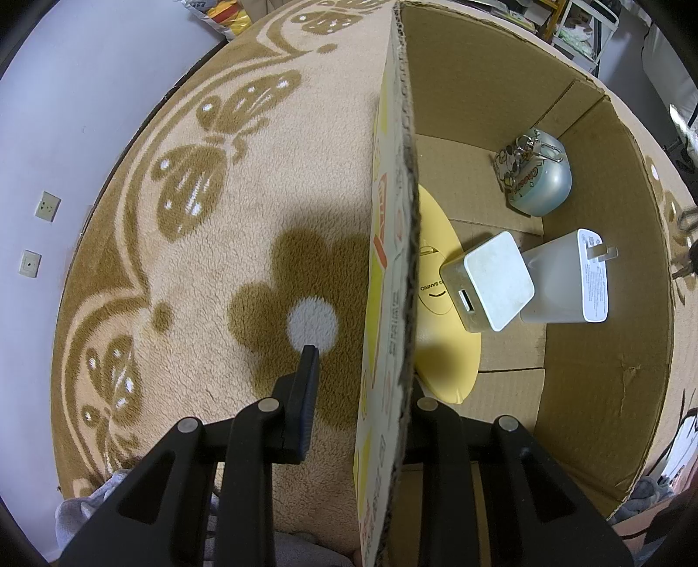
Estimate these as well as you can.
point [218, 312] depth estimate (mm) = 167
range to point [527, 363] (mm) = 152
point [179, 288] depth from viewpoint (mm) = 172
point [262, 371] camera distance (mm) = 160
